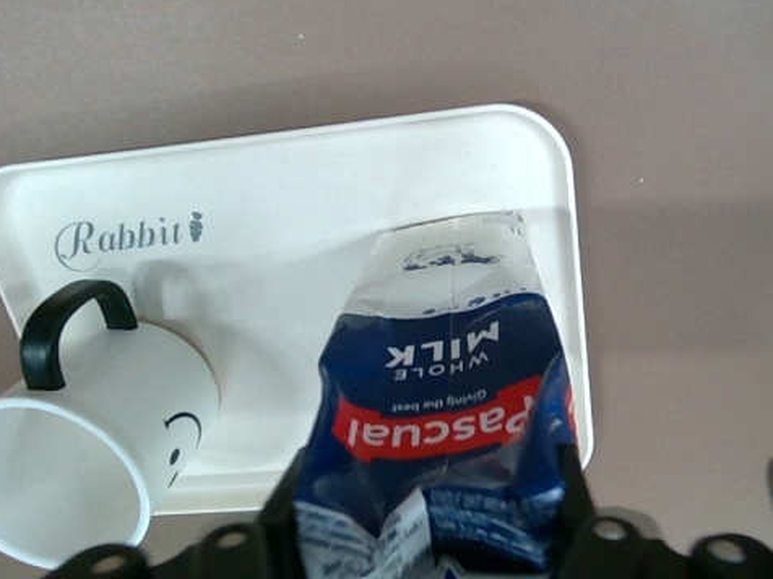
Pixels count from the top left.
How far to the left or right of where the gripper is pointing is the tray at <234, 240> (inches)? 4.4 inches left
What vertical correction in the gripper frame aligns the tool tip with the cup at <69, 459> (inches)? 2.6 inches down
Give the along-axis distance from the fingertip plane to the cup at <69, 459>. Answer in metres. about 0.147 metres
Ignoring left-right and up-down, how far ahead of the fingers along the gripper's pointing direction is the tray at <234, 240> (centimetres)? about 16.5 centimetres
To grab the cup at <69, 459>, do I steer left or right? left
